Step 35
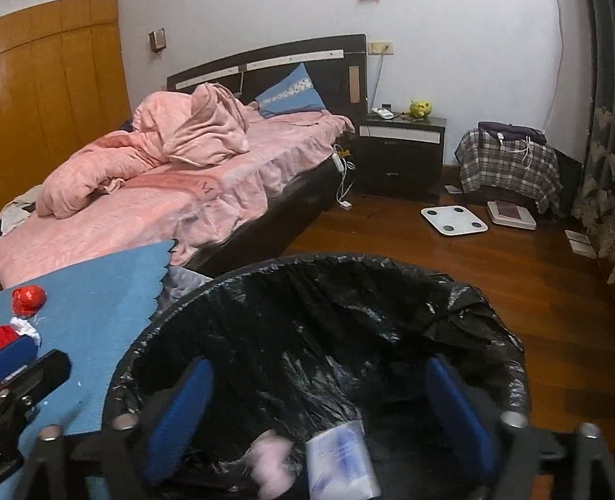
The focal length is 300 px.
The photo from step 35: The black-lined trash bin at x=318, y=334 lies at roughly 35.4 centimeters from the camera.
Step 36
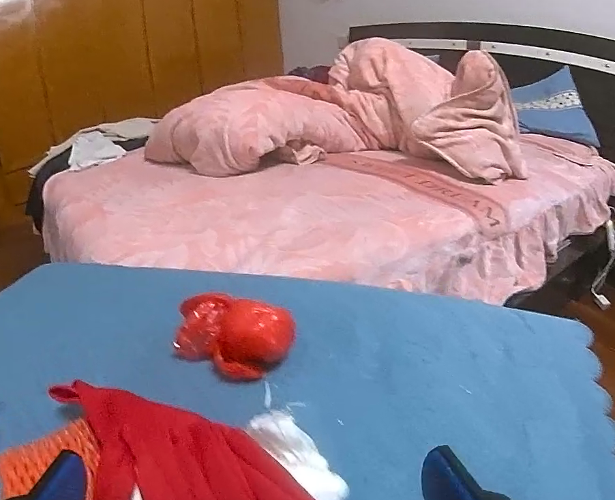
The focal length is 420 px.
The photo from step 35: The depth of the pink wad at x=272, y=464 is 26.4 centimeters.
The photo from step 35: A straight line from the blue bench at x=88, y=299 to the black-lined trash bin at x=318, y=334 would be 33.4 centimeters long.
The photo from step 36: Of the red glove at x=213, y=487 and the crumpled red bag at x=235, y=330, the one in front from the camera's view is the red glove.
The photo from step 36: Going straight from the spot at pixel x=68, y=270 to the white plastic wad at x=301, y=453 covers 38.5 centimeters.
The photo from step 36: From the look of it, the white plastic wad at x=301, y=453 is 15.8 centimeters from the camera.
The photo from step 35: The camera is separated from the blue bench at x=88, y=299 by 34.9 centimeters.
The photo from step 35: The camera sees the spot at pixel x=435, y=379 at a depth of 9.3 centimeters.
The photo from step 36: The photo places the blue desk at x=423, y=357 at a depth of 27.1 centimeters.
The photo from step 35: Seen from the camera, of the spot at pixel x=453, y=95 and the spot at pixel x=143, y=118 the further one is the spot at pixel x=453, y=95.
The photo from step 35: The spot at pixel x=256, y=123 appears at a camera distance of 166.0 centimeters.
